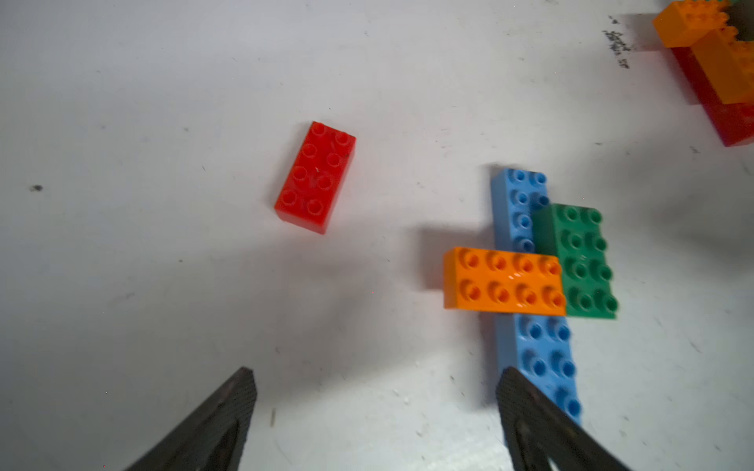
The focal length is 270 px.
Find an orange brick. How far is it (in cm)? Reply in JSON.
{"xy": [493, 280], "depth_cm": 14.6}
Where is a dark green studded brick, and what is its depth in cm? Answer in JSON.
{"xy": [566, 226], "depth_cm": 16.4}
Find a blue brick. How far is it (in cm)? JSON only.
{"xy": [519, 190], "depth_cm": 18.3}
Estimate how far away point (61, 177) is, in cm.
16.4
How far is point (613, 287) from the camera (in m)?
0.20
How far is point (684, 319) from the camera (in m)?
0.20
